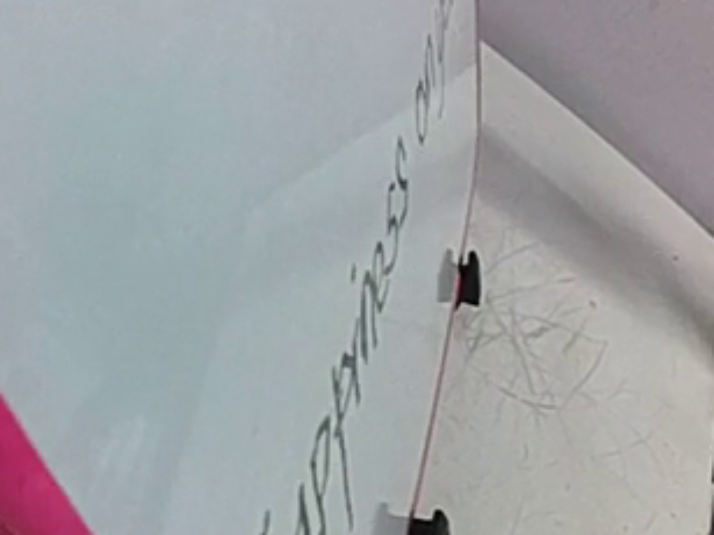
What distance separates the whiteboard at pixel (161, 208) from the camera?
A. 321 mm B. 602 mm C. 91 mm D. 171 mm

C

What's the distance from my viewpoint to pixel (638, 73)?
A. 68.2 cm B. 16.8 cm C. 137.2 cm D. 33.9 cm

A

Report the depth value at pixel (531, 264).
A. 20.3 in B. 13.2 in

A

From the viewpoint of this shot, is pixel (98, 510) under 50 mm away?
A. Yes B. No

B

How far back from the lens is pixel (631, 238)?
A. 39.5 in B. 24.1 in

B

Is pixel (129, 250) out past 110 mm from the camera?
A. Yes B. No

B

